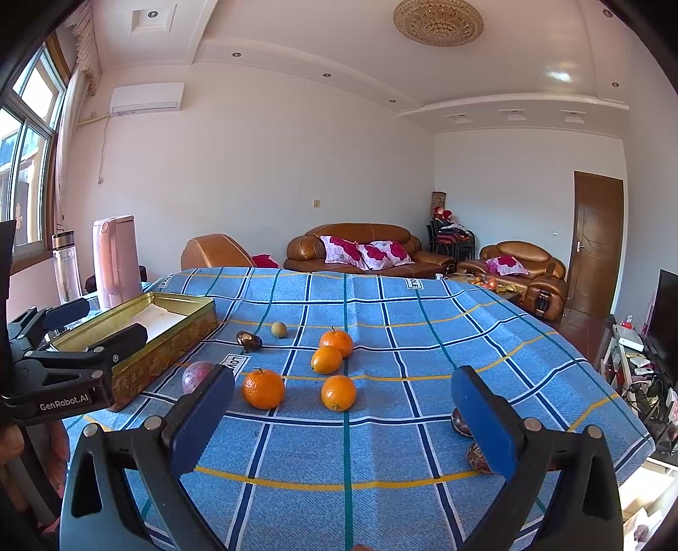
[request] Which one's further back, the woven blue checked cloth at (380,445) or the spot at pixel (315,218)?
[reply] The spot at pixel (315,218)
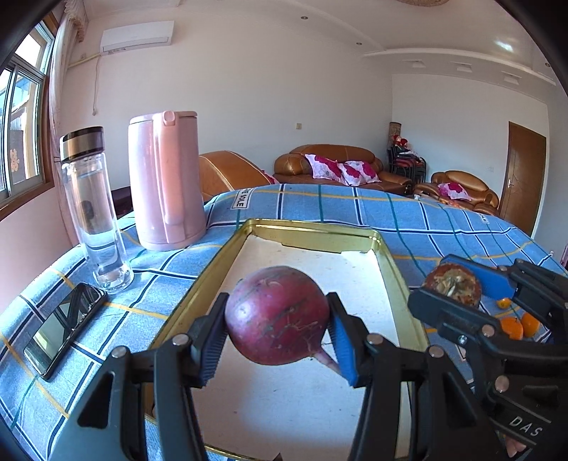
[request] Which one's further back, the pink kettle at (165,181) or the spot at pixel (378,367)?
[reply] The pink kettle at (165,181)
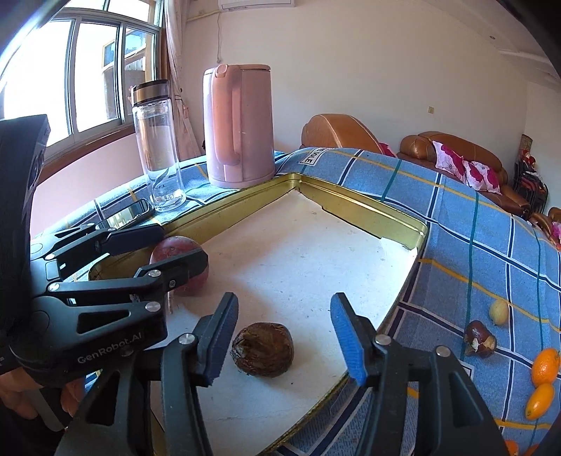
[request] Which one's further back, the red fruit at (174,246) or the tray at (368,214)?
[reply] The tray
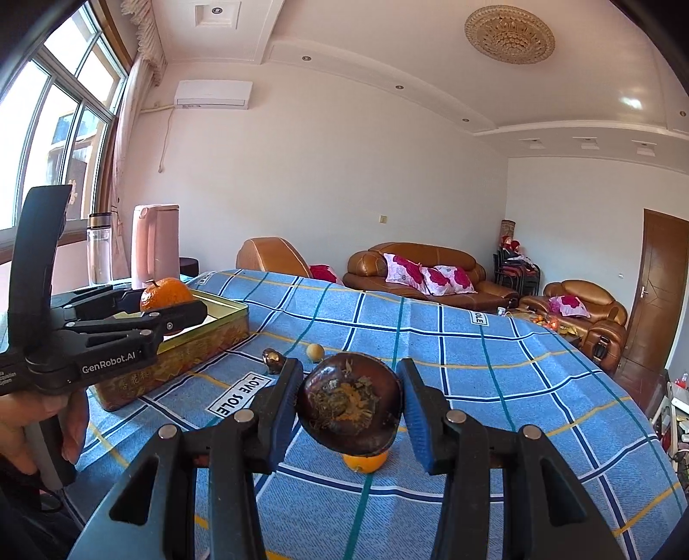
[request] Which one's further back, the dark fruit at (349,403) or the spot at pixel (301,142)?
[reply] The spot at pixel (301,142)
